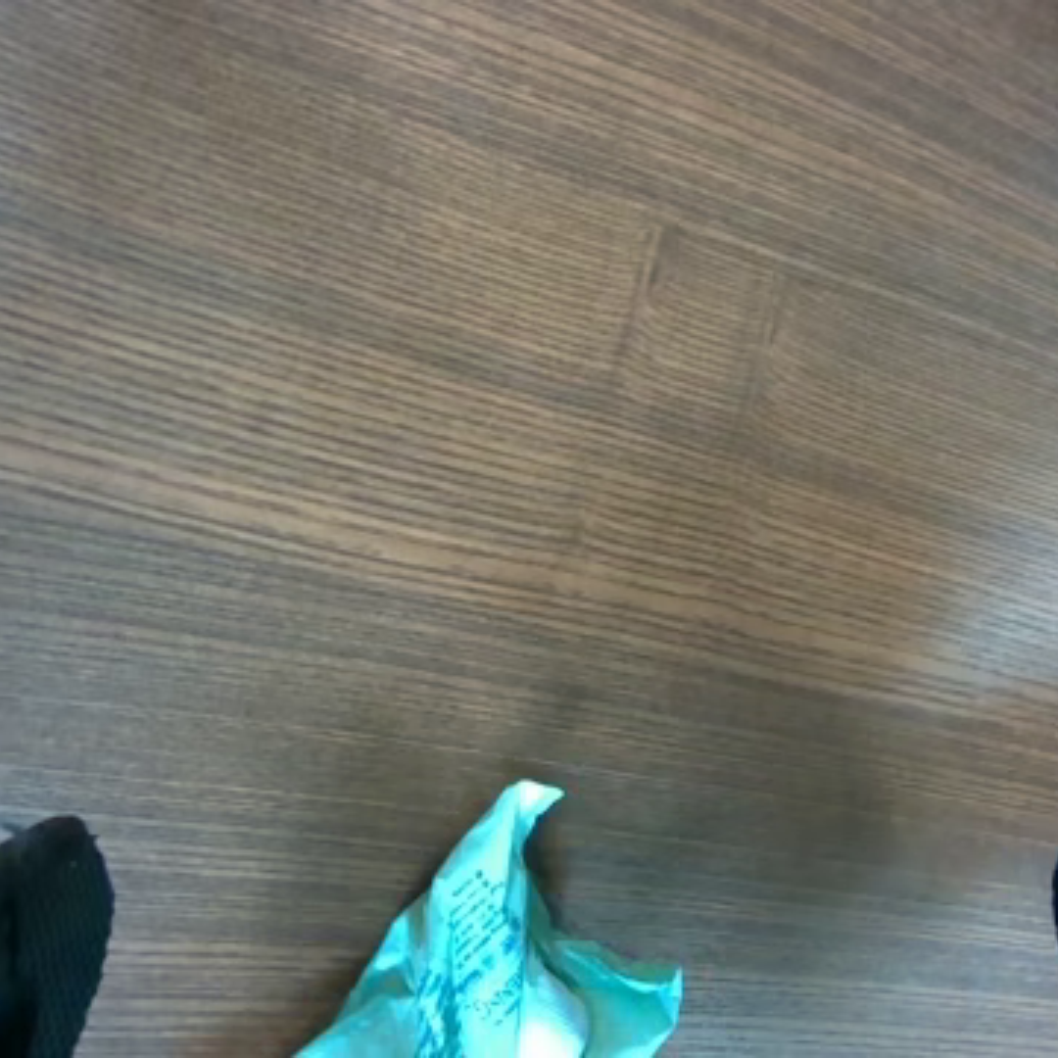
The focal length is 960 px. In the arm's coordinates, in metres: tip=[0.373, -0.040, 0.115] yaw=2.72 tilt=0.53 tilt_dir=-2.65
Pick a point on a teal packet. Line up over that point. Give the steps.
Teal packet: pixel (483, 985)
Where the gripper would land: (389, 654)
Gap right in the image ~ 0.013 m
Gap up in the image ~ -0.060 m
Image right, in the arm's axes = (cos(yaw), sin(yaw)) = (cos(2.72), sin(2.72)) = (-0.912, 0.409)
Image up, in the arm's axes = (-sin(yaw), cos(yaw)) = (-0.409, -0.912)
Move = gap right * image right + gap up * image up = 0.013 * (-0.912, 0.409) + (-0.060) * (-0.409, -0.912) = (0.013, 0.060) m
Goal = tip + move = (0.373, -0.040) + (0.013, 0.060) = (0.386, 0.020) m
Length of the move = sqrt(0.013**2 + 0.060**2) = 0.061 m
Lined up already (within 0.02 m)? 0.061 >= 0.02, so no
